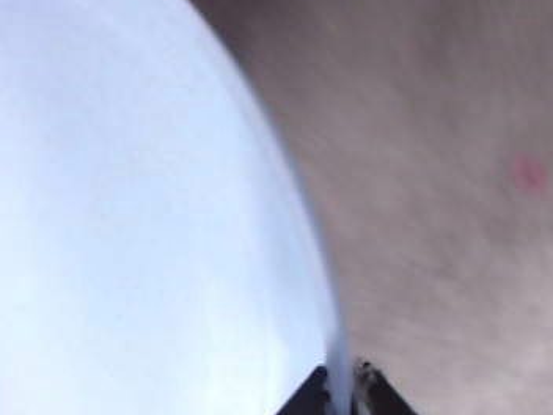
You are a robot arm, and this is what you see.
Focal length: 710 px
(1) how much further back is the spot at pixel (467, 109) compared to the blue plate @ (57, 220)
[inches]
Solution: Approximately 1.6 inches
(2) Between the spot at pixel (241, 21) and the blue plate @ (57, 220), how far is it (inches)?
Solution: Approximately 4.0 inches
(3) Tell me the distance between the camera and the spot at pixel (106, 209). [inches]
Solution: Approximately 7.0 inches
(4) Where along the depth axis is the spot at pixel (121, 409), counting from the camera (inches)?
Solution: Approximately 7.3 inches
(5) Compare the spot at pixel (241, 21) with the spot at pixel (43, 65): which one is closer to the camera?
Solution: The spot at pixel (43, 65)
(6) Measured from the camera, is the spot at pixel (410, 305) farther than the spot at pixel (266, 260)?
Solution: Yes
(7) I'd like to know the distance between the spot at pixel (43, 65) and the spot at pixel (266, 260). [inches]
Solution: Approximately 2.7 inches
